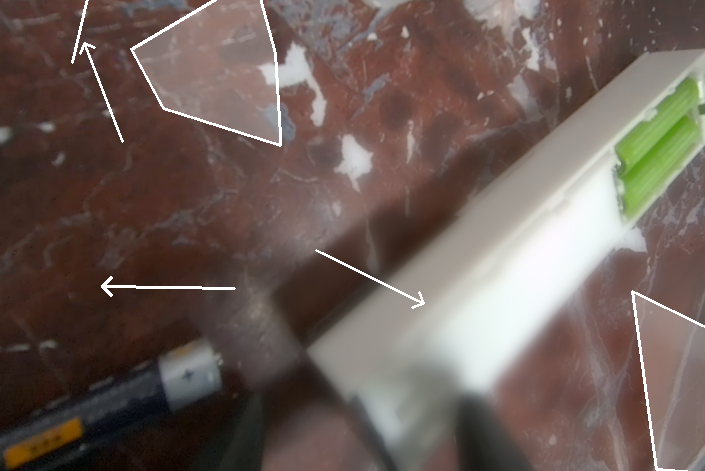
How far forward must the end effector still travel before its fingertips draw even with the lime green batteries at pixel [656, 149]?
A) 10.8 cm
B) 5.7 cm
B
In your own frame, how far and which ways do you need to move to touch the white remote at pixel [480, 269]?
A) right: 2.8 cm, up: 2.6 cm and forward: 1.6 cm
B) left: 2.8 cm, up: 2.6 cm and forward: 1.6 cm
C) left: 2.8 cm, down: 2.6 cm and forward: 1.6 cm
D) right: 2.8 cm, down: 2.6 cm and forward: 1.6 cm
A
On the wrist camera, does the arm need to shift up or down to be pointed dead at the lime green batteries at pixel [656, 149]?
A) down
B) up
B
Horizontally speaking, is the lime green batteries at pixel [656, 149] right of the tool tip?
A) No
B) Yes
B
